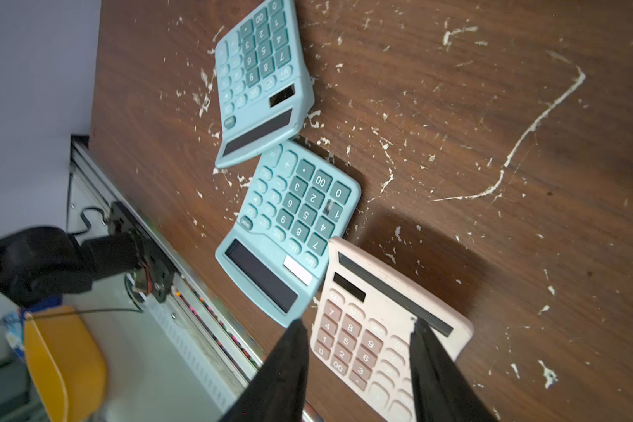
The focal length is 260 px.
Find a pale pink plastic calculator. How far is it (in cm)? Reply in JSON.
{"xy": [373, 301], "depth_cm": 20.9}
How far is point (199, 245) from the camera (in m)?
0.37
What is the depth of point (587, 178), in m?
0.17
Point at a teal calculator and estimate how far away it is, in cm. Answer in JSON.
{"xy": [264, 85], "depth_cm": 25.1}
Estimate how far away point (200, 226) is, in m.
0.36
